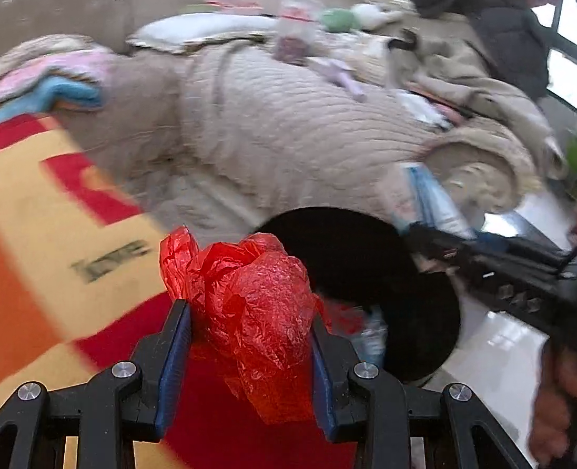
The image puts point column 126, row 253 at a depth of 22.1 cm.
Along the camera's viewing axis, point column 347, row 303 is 35.8 cm out.
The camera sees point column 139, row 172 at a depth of 109.0 cm.
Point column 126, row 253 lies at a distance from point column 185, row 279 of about 13.2 cm.
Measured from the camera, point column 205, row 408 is 14.8 cm away.
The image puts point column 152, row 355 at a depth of 8.0 cm.
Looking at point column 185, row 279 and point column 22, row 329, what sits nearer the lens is point column 185, row 279.
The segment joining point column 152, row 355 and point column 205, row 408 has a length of 8.9 cm.
